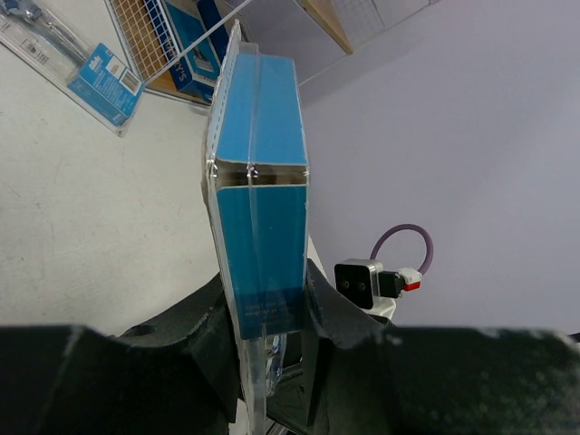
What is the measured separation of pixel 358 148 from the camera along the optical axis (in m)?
0.82

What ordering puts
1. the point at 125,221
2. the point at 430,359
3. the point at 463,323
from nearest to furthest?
1. the point at 430,359
2. the point at 125,221
3. the point at 463,323

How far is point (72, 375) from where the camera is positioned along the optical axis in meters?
0.03

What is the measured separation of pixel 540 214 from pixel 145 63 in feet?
2.48

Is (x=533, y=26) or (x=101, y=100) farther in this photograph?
(x=533, y=26)

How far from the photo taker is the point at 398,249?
820 mm

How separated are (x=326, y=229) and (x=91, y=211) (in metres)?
0.60

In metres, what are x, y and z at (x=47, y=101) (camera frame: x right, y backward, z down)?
(-0.250, -0.366, -0.125)

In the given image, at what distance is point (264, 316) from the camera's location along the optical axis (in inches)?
4.05

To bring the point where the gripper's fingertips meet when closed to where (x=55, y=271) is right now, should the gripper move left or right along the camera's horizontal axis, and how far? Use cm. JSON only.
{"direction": "left", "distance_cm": 20.1}

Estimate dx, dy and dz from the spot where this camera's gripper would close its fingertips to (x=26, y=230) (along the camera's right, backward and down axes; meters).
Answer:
(-0.220, -0.154, -0.009)

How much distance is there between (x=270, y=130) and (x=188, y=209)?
432mm

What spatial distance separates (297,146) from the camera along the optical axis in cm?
8.1

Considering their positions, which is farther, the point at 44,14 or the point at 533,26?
the point at 533,26

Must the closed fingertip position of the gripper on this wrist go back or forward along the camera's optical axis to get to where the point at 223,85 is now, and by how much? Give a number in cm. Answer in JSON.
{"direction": "back", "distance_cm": 4.6}

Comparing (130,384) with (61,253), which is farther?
(61,253)

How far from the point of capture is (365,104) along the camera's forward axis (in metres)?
0.81

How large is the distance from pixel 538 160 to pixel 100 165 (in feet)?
2.48

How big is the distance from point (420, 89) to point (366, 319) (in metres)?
0.78

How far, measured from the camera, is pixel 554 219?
68.7 cm

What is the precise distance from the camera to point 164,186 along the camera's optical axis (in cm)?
47.2

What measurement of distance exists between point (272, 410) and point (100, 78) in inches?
15.89

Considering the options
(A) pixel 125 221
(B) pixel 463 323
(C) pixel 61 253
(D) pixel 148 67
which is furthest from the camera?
(B) pixel 463 323

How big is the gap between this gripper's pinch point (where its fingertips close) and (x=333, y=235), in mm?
737

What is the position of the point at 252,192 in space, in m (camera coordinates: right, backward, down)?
(-0.008, -0.077, -0.006)

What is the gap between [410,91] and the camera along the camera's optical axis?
2.508 ft

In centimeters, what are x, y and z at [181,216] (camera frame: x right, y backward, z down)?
(-14.3, -48.0, -0.7)
